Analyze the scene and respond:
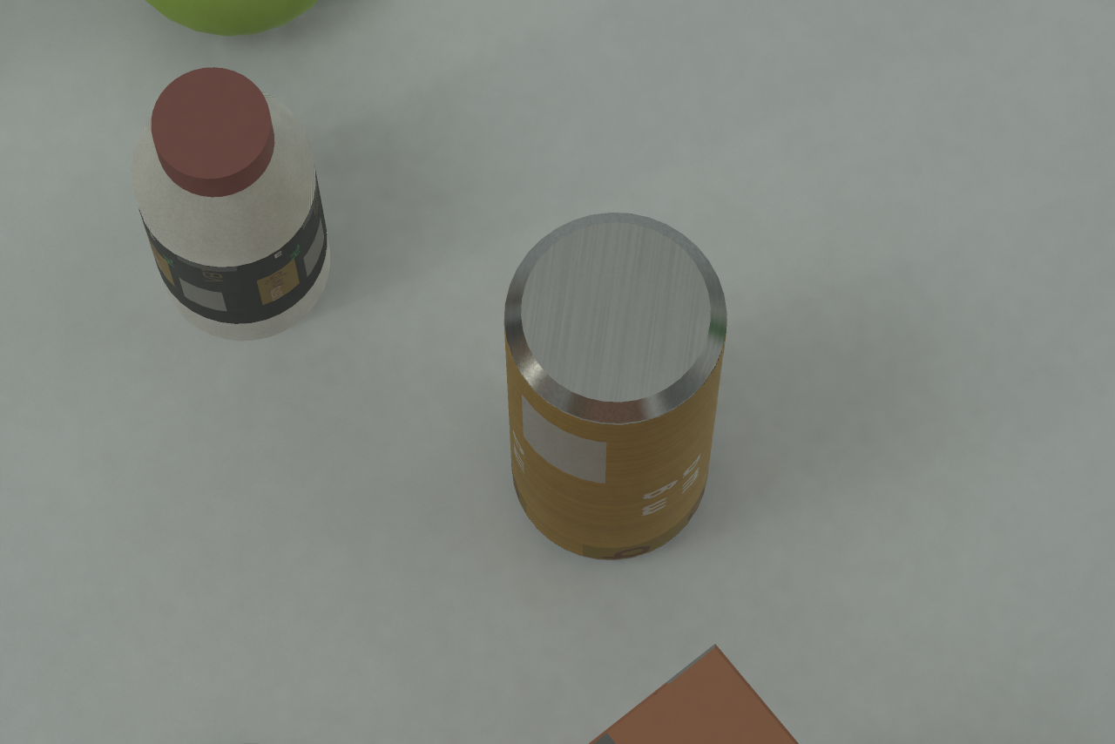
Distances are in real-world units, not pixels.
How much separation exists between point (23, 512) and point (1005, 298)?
0.275 m

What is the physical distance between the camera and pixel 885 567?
3.226 ft

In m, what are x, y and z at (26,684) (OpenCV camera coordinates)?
(-0.142, 0.083, 0.974)

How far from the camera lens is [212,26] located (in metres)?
0.999

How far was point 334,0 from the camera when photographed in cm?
103.4

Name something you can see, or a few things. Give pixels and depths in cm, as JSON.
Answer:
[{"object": "can", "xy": [612, 382], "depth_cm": 85.9}]

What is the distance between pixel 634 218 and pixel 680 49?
0.543ft

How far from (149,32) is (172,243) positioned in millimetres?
114

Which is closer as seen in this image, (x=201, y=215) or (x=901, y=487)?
(x=201, y=215)

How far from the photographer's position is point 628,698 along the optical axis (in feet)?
3.191

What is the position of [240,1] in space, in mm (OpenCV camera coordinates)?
(-86, -100, 988)

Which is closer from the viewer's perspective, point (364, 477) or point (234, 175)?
point (234, 175)

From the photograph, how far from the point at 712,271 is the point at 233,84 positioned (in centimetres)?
13.6

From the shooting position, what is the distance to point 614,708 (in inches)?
38.25

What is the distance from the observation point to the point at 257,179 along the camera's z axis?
0.923m

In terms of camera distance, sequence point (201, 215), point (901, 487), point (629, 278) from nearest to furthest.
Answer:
point (629, 278) → point (201, 215) → point (901, 487)

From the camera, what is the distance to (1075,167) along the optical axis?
101.8 cm

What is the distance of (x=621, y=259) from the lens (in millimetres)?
868
